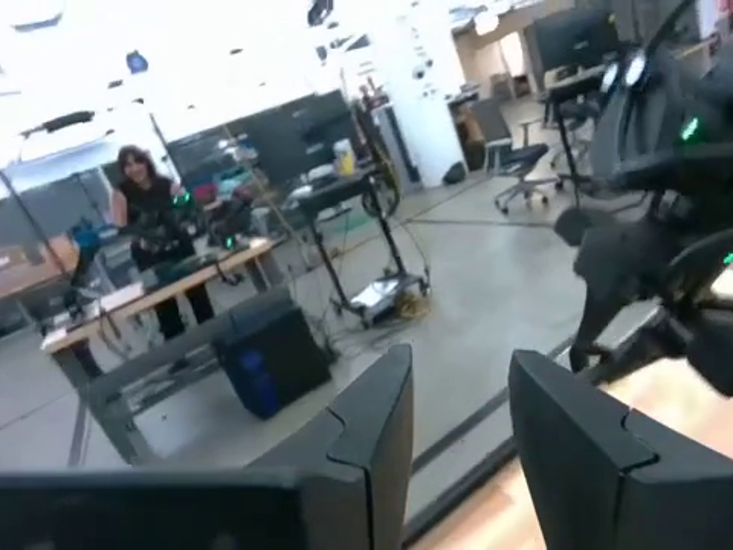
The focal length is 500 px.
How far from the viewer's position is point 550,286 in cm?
304.0

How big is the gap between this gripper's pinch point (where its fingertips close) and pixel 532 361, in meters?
0.02

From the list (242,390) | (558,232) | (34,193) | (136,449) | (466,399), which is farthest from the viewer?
(34,193)

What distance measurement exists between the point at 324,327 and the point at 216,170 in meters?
2.43

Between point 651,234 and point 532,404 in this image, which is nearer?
point 532,404

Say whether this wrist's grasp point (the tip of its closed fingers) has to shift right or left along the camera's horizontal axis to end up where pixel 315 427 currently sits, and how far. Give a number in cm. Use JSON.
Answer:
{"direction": "left", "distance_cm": 2.8}

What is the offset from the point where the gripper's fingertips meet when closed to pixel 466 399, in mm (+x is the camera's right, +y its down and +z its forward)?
(459, 574, 2211)

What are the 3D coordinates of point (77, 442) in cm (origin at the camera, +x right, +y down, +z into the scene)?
(-196.3, 114.4, 355.7)

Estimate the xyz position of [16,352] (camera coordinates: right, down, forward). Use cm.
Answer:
(-380.5, 84.5, 576.5)

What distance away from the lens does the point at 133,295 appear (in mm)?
2864

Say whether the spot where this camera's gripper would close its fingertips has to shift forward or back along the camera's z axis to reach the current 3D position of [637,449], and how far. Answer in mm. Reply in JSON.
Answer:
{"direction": "back", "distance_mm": 49}

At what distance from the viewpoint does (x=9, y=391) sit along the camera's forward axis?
4997 millimetres

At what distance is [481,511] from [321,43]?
5865 millimetres

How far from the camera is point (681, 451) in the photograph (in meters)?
0.06

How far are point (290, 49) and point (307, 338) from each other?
3.88 meters

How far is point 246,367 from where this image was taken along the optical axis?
2746 millimetres

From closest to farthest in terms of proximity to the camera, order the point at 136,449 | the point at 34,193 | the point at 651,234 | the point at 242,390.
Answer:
the point at 651,234 < the point at 242,390 < the point at 136,449 < the point at 34,193

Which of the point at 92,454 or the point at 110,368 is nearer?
the point at 110,368

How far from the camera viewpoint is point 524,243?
12.693 ft

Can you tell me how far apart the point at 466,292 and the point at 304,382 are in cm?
128.0

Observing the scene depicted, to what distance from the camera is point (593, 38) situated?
11.724 ft

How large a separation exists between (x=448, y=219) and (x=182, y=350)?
3.23 metres

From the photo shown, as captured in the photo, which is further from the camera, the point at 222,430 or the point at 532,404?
the point at 222,430

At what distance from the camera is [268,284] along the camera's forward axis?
10.815 feet

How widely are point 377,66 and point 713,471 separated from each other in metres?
6.44

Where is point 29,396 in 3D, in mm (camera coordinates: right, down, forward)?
(-2959, 1076, 4650)

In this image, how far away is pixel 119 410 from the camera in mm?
3069
